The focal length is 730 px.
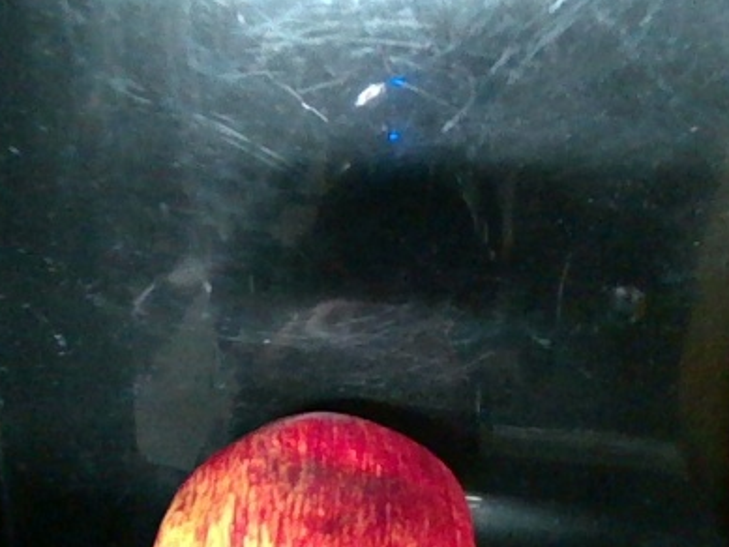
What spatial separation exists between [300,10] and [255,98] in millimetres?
20

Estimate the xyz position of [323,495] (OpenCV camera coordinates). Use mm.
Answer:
(-7, 40, 130)

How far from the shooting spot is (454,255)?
0.522 feet

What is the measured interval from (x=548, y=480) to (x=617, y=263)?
0.056 metres

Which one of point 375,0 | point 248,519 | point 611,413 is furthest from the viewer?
point 611,413

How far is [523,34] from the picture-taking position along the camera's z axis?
0.145 metres

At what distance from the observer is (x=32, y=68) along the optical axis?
0.505 feet

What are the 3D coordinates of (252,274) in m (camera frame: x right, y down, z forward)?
(-0.025, 0.000, 0.164)

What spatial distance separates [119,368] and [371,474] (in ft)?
0.237

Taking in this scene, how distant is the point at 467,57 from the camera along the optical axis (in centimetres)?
14.7

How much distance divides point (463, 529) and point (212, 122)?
97 millimetres

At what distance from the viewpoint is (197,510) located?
0.430ft

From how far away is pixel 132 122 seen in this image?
15.6 centimetres

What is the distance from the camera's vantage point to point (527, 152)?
152 mm

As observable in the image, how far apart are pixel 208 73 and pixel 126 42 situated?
0.059 feet

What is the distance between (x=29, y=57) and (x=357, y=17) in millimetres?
69

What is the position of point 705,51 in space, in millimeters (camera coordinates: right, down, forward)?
(67, -44, 144)

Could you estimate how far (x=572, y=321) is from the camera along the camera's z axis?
0.530 ft

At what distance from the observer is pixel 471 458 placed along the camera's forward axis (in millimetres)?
173

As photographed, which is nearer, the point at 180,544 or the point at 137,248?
the point at 180,544

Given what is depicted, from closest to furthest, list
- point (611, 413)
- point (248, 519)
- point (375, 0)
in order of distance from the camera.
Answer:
point (248, 519) → point (375, 0) → point (611, 413)

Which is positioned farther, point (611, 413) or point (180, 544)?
point (611, 413)
